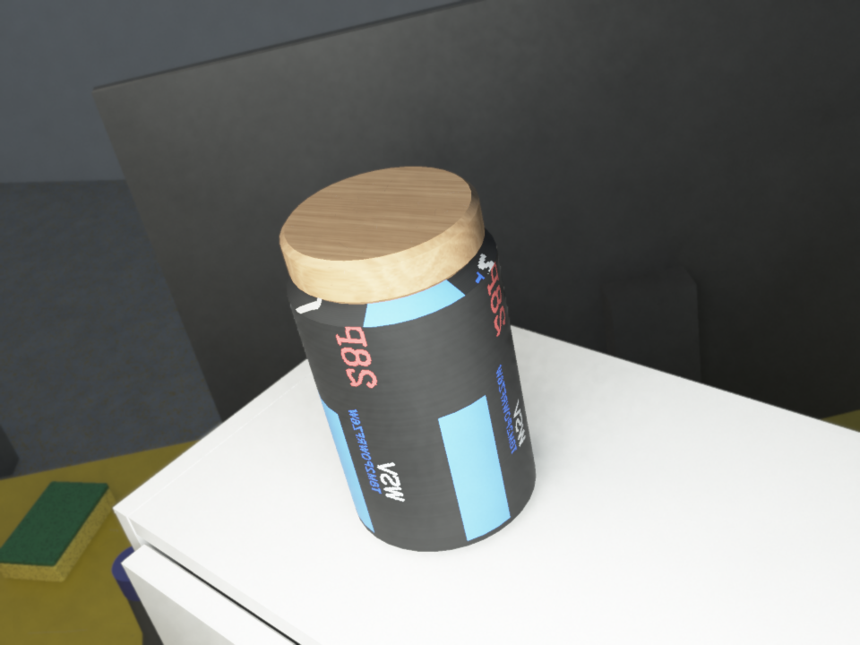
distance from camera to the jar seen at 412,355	29.5cm
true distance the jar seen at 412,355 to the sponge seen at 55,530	74.9cm
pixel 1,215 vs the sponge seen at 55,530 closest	the sponge seen at 55,530
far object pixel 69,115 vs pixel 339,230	pixel 69,115
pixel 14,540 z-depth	93.2cm
